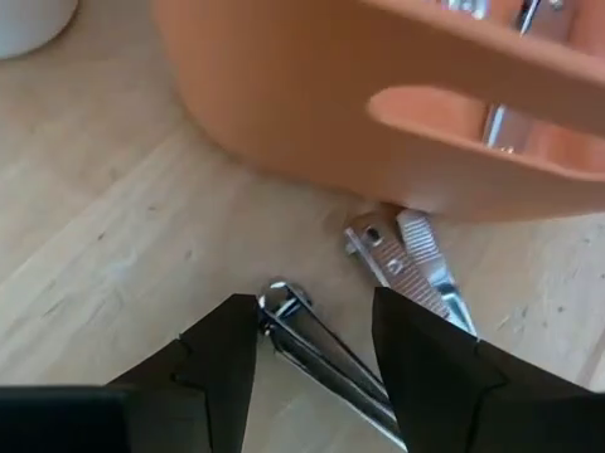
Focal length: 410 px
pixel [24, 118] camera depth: 4 in
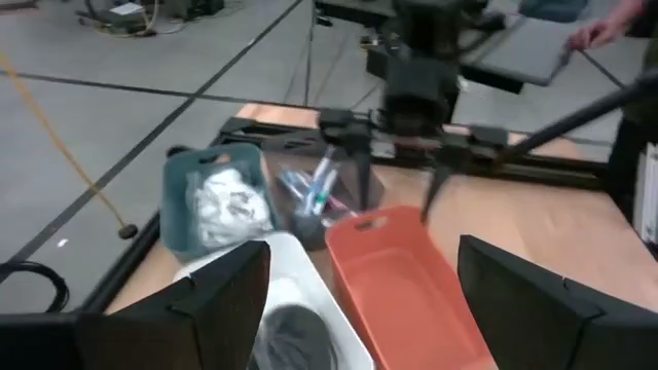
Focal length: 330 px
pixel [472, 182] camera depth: 23 in
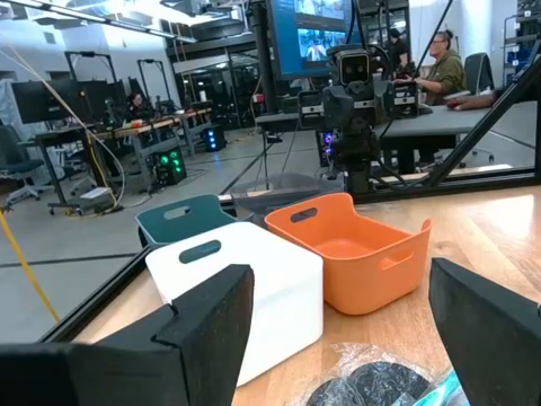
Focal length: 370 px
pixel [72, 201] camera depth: 169 in
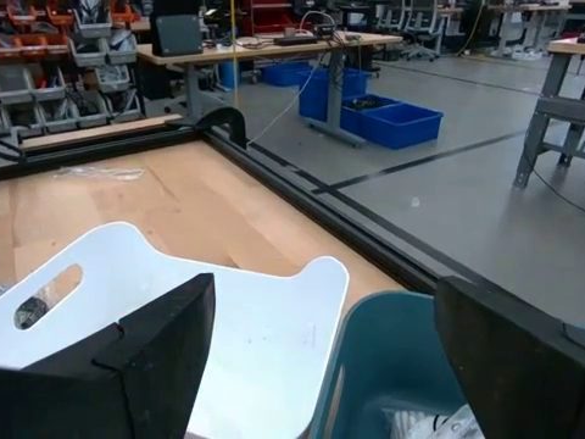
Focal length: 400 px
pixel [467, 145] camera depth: 122 in
